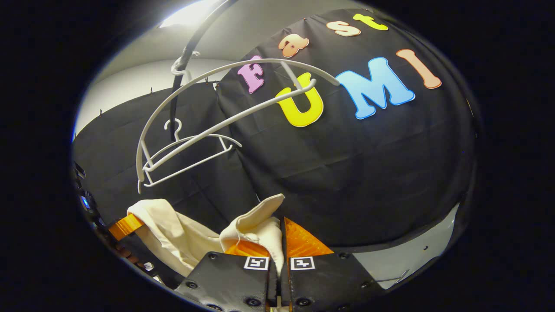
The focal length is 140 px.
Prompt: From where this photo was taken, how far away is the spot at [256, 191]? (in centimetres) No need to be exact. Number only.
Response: 102

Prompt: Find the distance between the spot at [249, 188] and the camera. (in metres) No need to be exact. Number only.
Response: 0.98

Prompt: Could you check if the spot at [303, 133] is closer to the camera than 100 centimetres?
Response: Yep.

